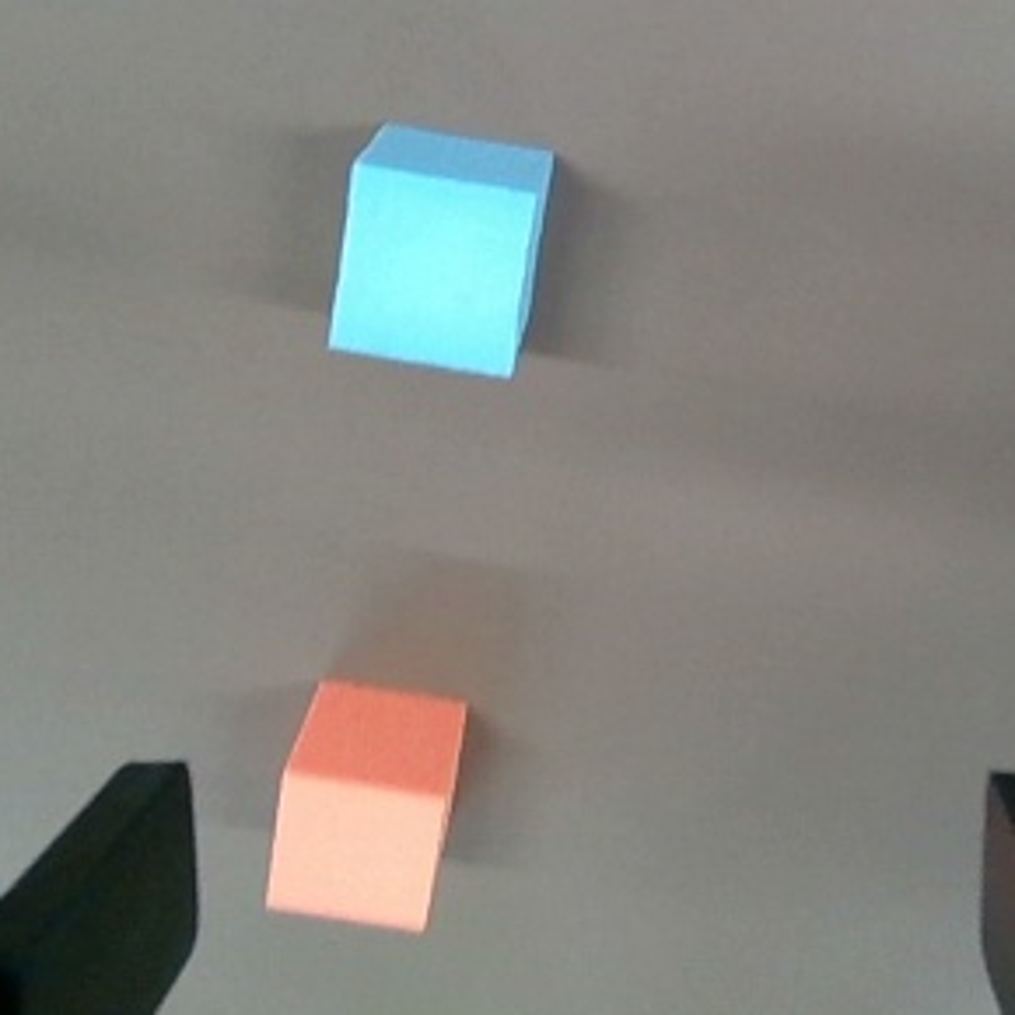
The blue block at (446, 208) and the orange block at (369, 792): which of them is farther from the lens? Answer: The orange block
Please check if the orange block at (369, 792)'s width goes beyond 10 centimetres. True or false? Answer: False
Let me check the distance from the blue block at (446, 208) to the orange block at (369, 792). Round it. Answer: Approx. 0.23 metres
